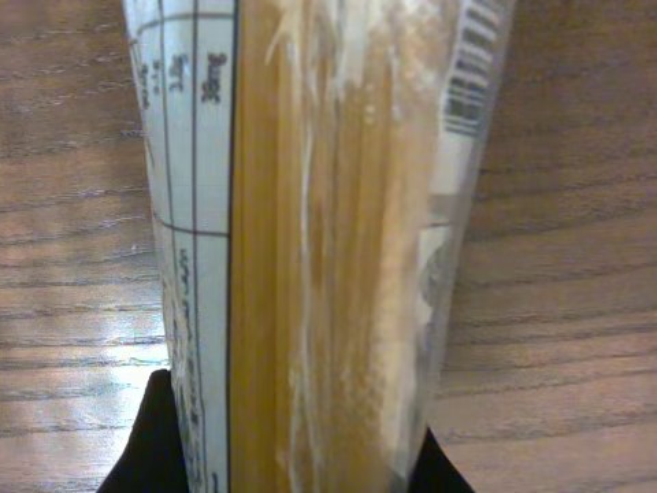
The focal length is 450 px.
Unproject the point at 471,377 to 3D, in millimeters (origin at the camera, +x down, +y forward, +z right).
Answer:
(31, 109, 34)

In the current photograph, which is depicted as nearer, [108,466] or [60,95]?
[60,95]

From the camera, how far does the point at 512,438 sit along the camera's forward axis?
0.374 ft

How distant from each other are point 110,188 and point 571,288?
106 millimetres

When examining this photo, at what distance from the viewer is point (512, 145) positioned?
97 mm

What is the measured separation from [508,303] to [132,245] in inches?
3.43

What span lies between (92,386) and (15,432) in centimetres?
2.6

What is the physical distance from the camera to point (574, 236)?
0.102 m

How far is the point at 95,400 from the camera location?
0.106m

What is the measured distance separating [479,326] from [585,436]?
1.61 inches

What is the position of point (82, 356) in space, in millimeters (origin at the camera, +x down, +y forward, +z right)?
(27, 103, -60)

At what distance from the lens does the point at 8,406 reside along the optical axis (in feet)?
0.345

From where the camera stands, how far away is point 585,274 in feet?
0.343

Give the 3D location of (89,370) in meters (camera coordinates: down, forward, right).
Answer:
(0.030, 0.104, -0.059)

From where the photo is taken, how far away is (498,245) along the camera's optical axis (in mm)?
102

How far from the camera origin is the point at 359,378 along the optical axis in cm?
6.2

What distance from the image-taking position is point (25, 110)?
3.53 inches

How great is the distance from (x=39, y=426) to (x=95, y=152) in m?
0.072

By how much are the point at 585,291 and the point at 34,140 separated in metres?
0.127
